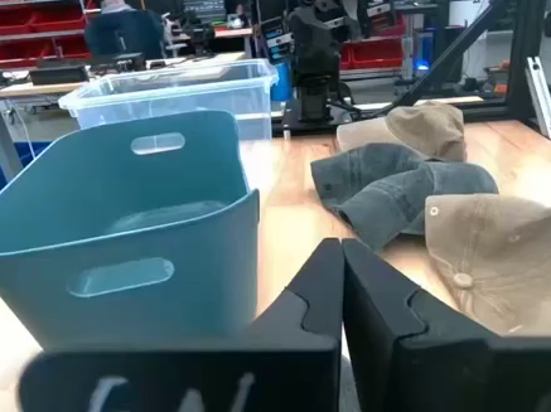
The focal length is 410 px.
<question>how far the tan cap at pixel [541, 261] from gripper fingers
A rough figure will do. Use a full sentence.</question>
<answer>From the end effector fingertips to the tan cap at pixel [541, 261] it is 11in.</answer>
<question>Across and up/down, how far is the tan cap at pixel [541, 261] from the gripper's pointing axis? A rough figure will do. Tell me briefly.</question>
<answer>The gripper should go 7in to the right and 4in down.</answer>
